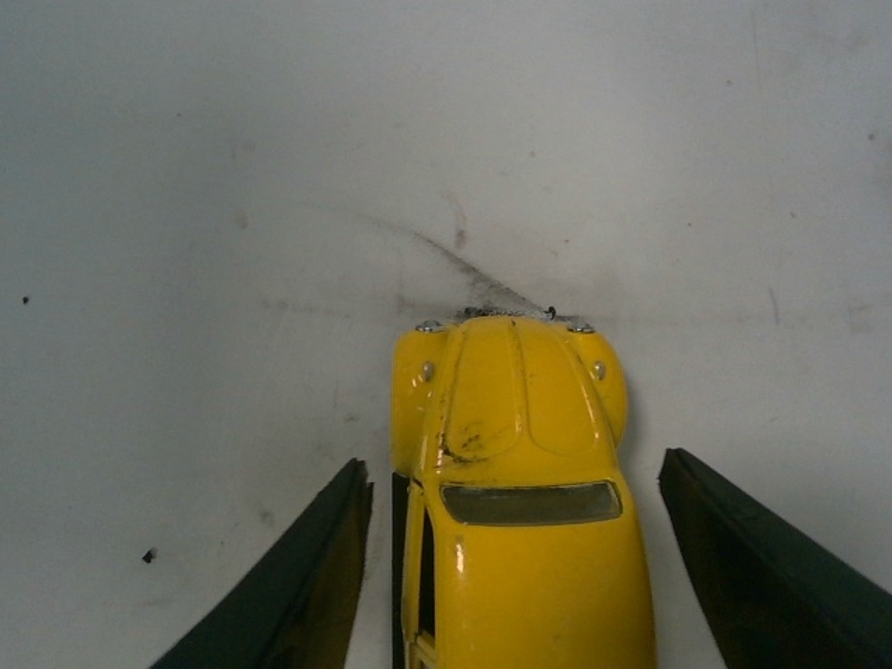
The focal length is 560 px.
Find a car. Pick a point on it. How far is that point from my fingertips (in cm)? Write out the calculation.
Where the fingertips would meet: pixel (490, 465), depth: about 10.0 cm
Car: pixel (521, 563), depth: about 8.5 cm
Forward = object depth - fingertip depth = 8.5 - 10.0 = -1.5 cm
Right of the fingertips: about 0.4 cm
Down from the fingertips: about 1.2 cm
Distance = sqrt(forward^2 + right^2 + down^2) = sqrt((-1.5)^2 + 0.4^2 + 1.2^2) = 2.0 cm
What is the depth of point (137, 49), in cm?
15.3
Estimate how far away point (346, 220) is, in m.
0.143
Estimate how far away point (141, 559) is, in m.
0.117
